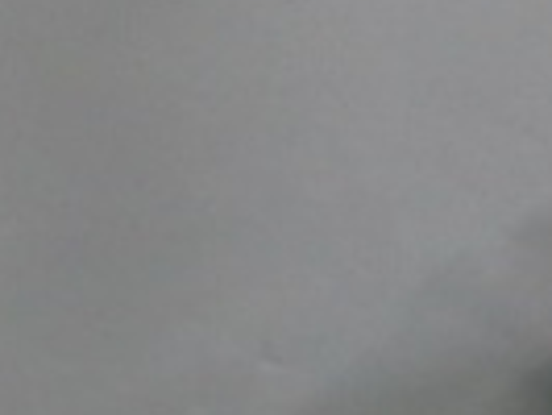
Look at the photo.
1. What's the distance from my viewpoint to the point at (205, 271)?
Roughly 4.1 inches from the viewpoint.
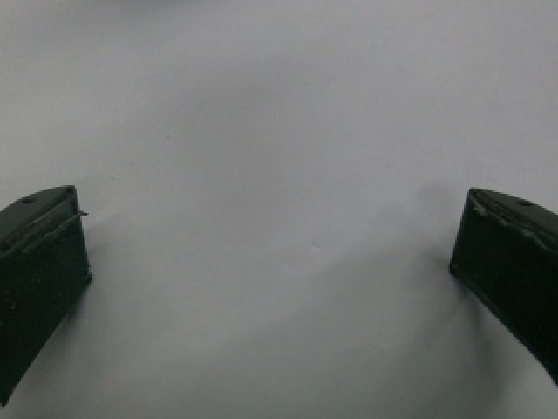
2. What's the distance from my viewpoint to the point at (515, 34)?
Roughly 5.6 inches from the viewpoint.
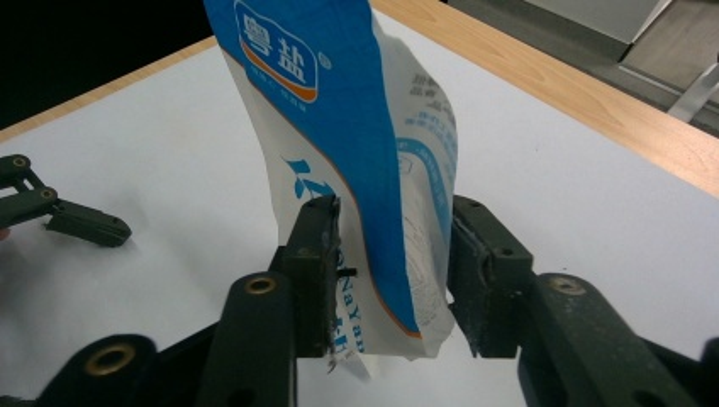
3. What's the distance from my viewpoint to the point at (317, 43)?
Roughly 2.8 inches from the viewpoint.
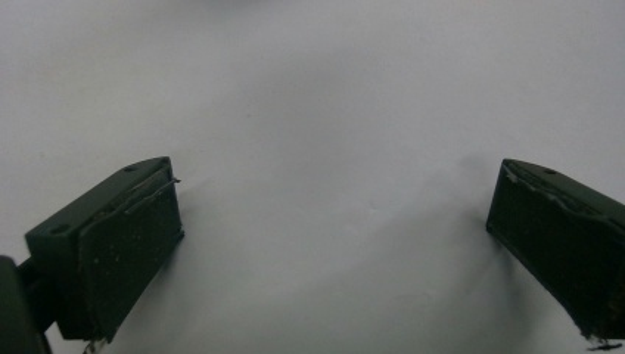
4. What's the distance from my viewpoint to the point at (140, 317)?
Roughly 3.5 inches from the viewpoint.
